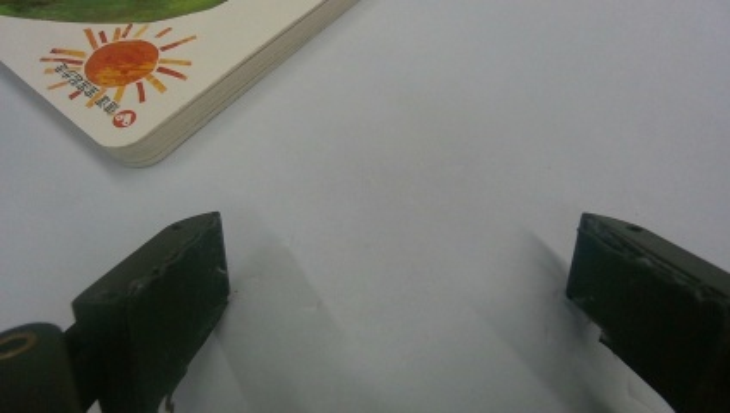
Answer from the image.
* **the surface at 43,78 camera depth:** 11.7 cm.
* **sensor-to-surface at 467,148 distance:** 11.9 cm.
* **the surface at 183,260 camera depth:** 6.7 cm.
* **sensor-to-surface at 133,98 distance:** 11.4 cm.
